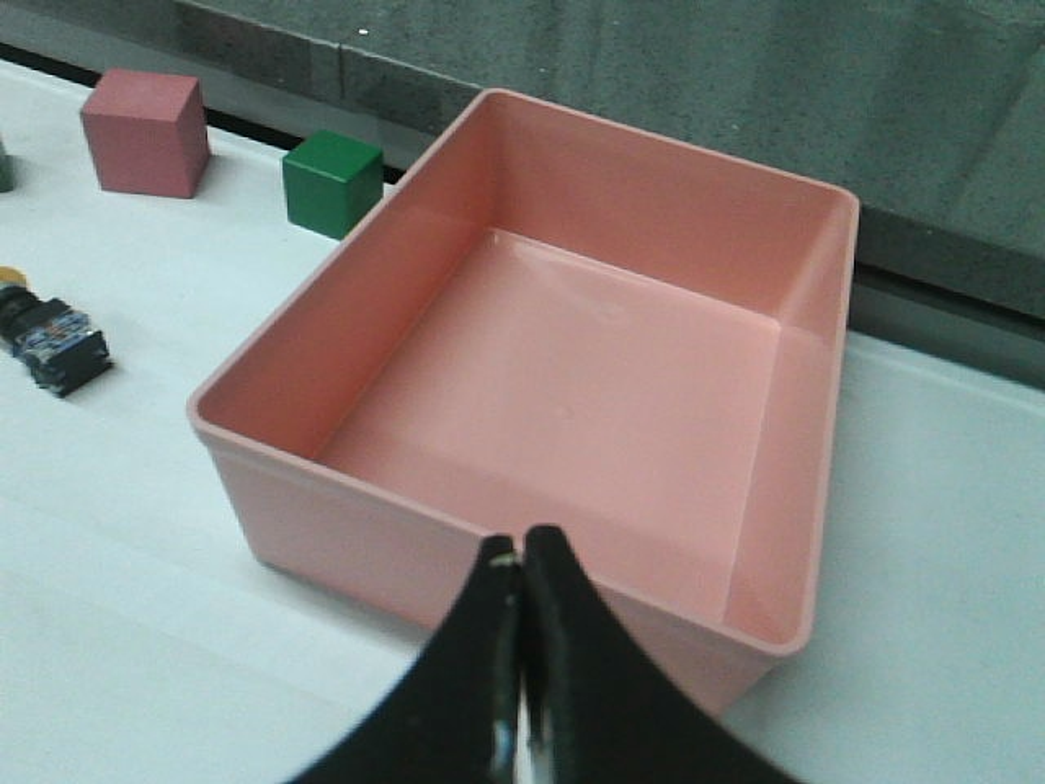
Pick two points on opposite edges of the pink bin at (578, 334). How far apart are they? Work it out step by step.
True size ~ 23.7 cm
Edge pixels: (285, 302), (828, 465)
Size in pixels = sqrt((828 - 285)**2 + (465 - 302)**2) = 567 px
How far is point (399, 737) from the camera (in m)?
0.067
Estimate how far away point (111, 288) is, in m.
0.492
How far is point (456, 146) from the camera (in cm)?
48.0
